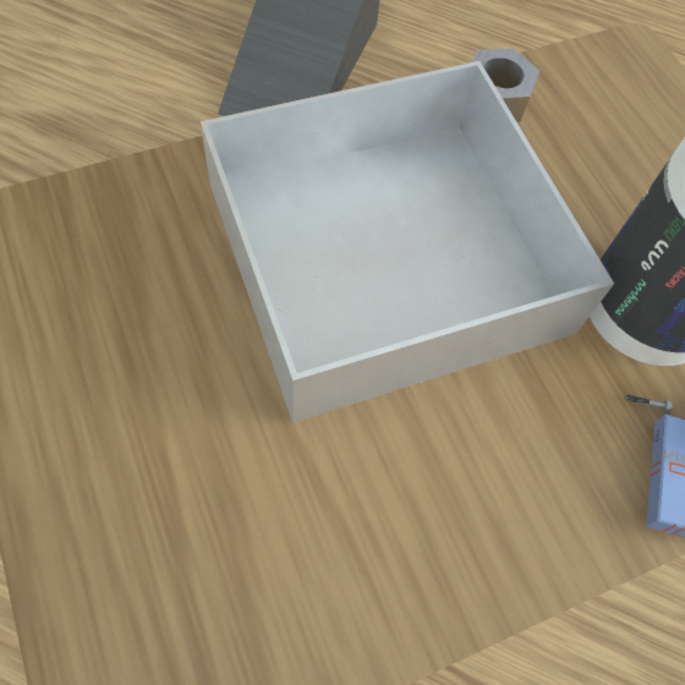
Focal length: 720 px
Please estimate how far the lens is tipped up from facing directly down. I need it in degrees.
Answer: Approximately 27°.
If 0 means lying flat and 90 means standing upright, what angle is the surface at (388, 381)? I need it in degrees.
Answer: Approximately 90°.
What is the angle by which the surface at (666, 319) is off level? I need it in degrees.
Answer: Approximately 90°.
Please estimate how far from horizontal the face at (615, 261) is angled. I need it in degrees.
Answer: Approximately 90°.
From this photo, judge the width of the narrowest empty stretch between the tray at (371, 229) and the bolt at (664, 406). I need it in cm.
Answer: Approximately 3.8 centimeters.
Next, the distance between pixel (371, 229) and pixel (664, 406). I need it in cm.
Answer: Approximately 16.9 centimeters.
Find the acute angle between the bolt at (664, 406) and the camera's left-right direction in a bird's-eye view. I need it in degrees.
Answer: Approximately 13°.
